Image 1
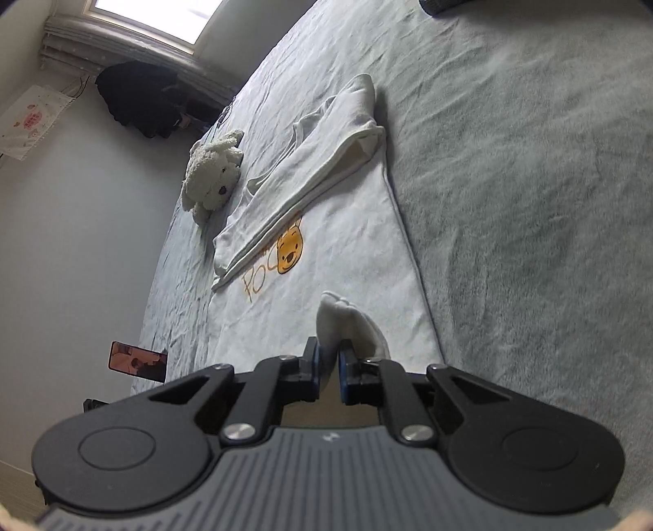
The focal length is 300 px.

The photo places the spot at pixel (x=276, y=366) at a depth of 9.1 cm.
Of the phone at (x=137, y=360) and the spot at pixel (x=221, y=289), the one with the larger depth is the phone at (x=137, y=360).
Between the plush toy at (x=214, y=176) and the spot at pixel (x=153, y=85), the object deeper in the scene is the spot at pixel (x=153, y=85).
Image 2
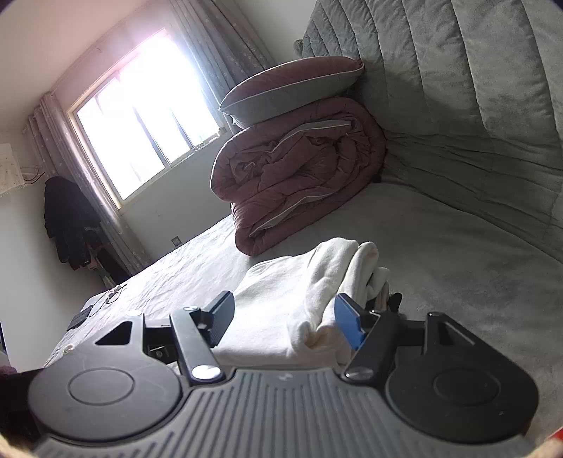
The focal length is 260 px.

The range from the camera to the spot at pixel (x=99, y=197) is 208.5 cm.
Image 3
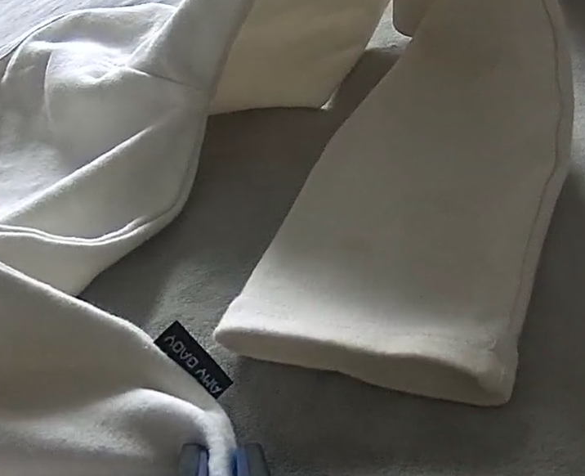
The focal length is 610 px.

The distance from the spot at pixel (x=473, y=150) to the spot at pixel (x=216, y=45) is 9.9 cm.
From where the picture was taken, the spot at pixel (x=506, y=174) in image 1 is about 14.9 cm away.
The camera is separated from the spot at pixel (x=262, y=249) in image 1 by 37.7 cm.
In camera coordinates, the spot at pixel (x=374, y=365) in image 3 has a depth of 15.4 cm.
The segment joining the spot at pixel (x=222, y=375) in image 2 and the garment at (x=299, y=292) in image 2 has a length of 17.7 cm.
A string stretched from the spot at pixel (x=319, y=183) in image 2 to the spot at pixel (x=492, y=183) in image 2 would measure 45.4 cm.
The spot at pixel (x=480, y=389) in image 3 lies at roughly 14.4 cm from the camera.
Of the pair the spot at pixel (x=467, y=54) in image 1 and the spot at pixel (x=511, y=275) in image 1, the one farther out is the spot at pixel (x=467, y=54) in image 1.
